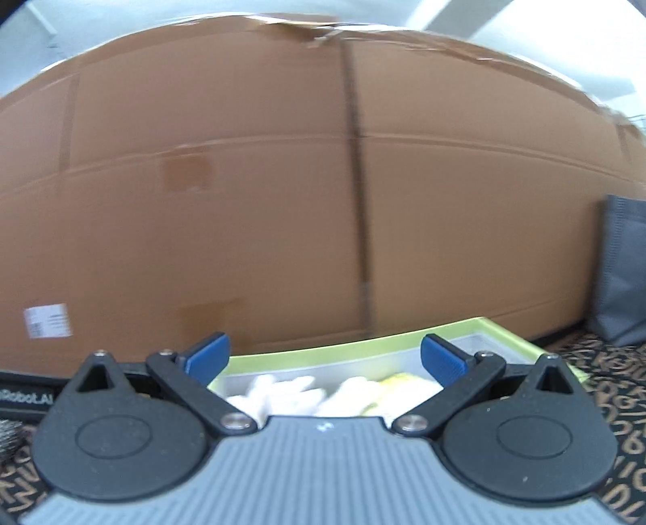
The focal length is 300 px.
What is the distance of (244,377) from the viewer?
27.2 cm

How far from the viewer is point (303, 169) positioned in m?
0.308

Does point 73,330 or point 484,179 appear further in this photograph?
point 484,179

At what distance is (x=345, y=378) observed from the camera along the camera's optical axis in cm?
29.3

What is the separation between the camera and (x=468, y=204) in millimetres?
349

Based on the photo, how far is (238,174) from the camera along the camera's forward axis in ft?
0.963

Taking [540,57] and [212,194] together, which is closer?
[212,194]

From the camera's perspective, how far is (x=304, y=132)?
303 millimetres

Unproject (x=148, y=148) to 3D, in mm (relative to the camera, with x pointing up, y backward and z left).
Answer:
(130, -266, 187)

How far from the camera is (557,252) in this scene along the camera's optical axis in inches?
15.72

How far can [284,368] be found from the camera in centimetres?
28.2

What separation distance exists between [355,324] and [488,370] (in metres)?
0.269

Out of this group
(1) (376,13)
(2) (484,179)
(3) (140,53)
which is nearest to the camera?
(3) (140,53)

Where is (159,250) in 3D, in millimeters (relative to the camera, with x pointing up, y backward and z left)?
(20, -283, 172)

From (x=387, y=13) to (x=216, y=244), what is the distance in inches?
71.27

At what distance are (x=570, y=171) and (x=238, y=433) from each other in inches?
23.92

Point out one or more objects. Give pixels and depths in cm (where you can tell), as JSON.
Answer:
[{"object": "dark patterned cover", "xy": [622, 388]}, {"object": "grey fabric bag", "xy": [622, 275]}, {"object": "lime-green box", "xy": [505, 331], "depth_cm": 28.1}]

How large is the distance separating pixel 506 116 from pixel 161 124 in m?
0.459
